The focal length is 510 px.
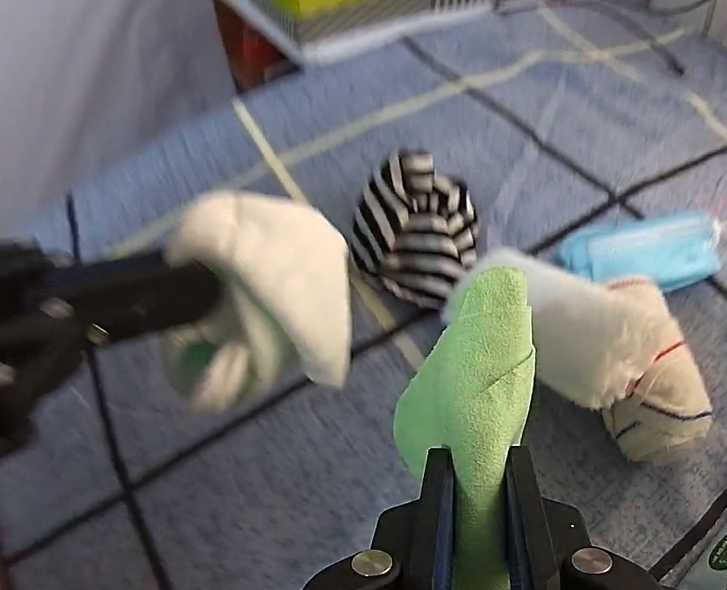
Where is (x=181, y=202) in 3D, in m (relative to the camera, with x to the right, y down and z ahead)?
(-0.129, -0.065, 0.336)

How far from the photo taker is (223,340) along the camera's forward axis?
0.148 metres

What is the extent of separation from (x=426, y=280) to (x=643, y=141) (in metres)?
0.205

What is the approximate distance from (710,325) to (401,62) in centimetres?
32.2

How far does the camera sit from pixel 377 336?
9.73 inches

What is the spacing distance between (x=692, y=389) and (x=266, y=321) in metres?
0.159

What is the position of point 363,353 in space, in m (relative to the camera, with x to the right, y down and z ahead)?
(0.000, 0.028, 0.243)

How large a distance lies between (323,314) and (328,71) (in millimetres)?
329

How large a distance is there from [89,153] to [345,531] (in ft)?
3.833

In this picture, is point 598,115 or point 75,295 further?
point 598,115

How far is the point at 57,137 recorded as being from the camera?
0.982m

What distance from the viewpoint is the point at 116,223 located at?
338mm

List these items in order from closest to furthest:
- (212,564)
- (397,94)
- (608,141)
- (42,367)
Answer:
1. (42,367)
2. (212,564)
3. (608,141)
4. (397,94)

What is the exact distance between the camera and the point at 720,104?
334mm

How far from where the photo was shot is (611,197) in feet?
0.915

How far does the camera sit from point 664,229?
8.61 inches

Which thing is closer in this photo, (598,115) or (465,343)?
(465,343)

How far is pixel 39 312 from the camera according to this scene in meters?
0.111

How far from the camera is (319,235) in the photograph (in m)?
0.161

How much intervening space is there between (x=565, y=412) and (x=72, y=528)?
0.251 meters

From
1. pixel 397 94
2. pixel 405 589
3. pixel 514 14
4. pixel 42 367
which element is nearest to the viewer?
pixel 405 589

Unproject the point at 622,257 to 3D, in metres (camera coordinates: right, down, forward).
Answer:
(0.119, -0.019, 0.213)

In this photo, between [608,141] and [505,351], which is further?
[608,141]
